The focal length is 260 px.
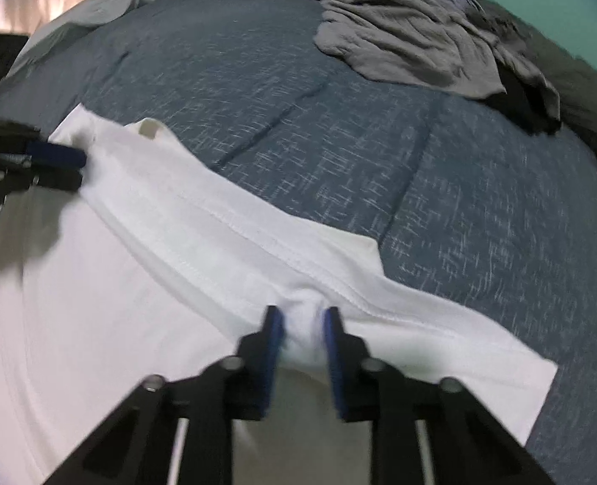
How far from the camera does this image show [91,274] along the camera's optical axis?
0.116 meters

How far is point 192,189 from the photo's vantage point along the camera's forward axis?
14.1 cm

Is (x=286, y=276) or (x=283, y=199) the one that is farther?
(x=283, y=199)

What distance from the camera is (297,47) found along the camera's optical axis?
267 mm

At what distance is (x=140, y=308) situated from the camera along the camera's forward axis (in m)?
0.111

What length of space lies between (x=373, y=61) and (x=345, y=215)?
0.730 ft

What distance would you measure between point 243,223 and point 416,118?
0.191 m

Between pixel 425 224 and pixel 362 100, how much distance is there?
138mm

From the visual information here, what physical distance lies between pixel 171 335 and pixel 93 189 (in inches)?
4.82

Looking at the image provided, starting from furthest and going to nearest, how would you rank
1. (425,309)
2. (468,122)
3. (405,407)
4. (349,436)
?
(468,122) → (425,309) → (349,436) → (405,407)

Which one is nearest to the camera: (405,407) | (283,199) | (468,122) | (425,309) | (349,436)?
(405,407)

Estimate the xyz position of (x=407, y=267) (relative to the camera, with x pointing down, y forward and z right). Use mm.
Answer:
(14, 138, 61)

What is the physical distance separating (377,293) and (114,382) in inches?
5.49

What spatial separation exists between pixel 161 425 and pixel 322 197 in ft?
0.453

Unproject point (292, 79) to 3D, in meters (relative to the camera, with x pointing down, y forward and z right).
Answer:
(-0.160, 0.221, -0.006)

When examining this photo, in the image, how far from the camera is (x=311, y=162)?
167 mm

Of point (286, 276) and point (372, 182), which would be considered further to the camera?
point (372, 182)

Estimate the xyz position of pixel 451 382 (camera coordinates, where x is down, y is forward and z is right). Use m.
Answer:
(0.043, 0.062, 0.047)

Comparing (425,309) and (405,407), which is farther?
(425,309)

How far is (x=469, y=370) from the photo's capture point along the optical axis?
10.1 cm

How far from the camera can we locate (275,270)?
12.0 cm

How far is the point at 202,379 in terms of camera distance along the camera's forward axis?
6.5 centimetres

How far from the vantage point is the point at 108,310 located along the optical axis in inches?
4.28
